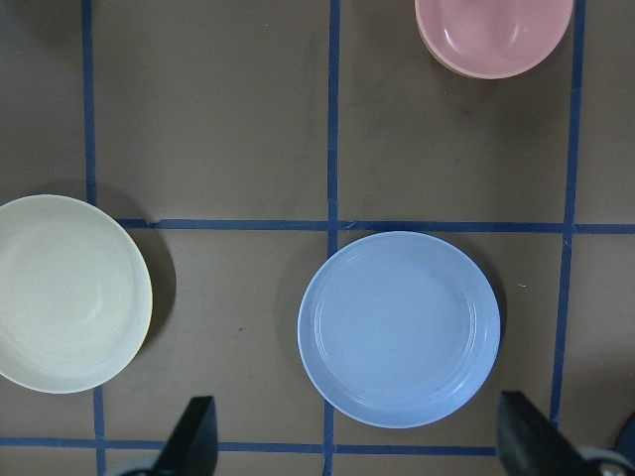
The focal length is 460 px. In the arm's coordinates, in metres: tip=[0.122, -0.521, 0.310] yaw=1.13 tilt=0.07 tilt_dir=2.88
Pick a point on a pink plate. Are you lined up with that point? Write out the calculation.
Pink plate: pixel (483, 39)
Spot straight below the gripper: (336, 283)
Gap right in the image: about 0.147 m
Gap up in the image: about 0.236 m
Image right, in the arm's axes = (cos(yaw), sin(yaw)) = (cos(1.13), sin(1.13)) = (0.427, 0.904)
Image up, in the arm's axes = (-sin(yaw), cos(yaw)) = (-0.904, 0.427)
Move = gap right * image right + gap up * image up = 0.147 * (0.427, 0.904) + 0.236 * (-0.904, 0.427) = (-0.151, 0.234) m
Target = tip + move = (0.122, -0.521) + (-0.151, 0.234) = (-0.029, -0.287) m
Distance to move = sqrt((-0.151)^2 + 0.234^2) = 0.278 m
Lined up (within 0.02 m)? 0.278 >= 0.02, so no
